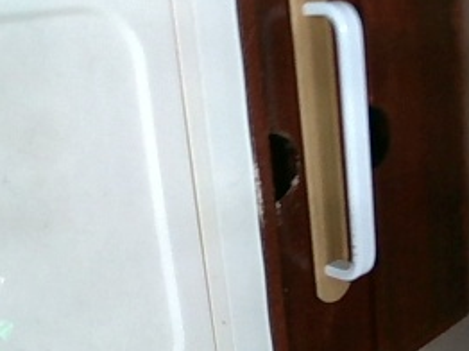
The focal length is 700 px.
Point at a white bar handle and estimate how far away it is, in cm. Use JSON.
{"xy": [344, 18], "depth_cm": 38.5}
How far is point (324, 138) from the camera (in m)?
0.428
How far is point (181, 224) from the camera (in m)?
0.369
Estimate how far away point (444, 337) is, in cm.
59.1
